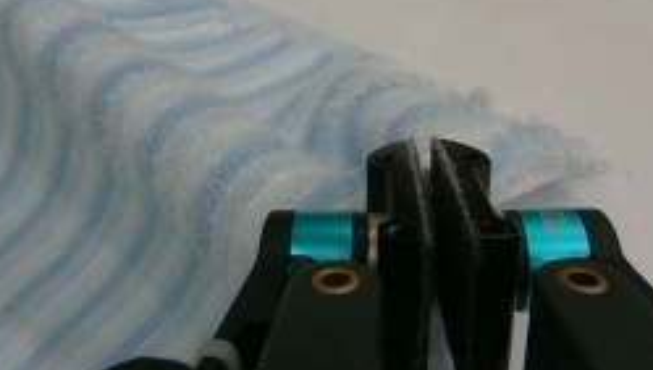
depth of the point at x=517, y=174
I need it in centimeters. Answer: Roughly 16.9 cm.
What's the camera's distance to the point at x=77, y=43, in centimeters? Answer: Somewhere near 16.6 cm.
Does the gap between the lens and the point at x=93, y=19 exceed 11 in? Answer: no
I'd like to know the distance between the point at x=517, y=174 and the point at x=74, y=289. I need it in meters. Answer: Straight line: 0.133 m.
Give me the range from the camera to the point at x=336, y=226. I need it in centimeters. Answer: I'd estimate 8.6 cm.
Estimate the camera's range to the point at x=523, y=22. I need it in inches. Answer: Roughly 8.6 in.
